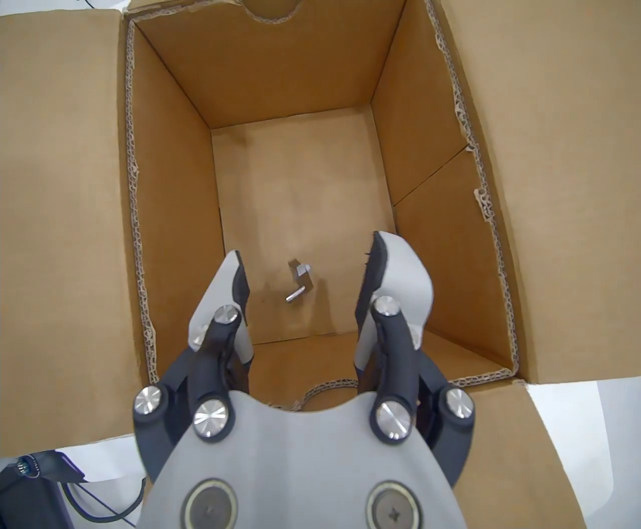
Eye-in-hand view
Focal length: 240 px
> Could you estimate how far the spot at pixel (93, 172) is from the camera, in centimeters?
Maybe 14.6 cm.
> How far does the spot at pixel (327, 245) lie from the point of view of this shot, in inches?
Roughly 11.7 in.
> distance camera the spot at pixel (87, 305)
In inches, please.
That's 5.5 in.
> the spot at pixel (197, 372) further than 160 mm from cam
no
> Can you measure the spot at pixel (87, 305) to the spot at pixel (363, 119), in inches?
13.2 in
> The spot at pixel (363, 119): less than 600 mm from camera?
yes
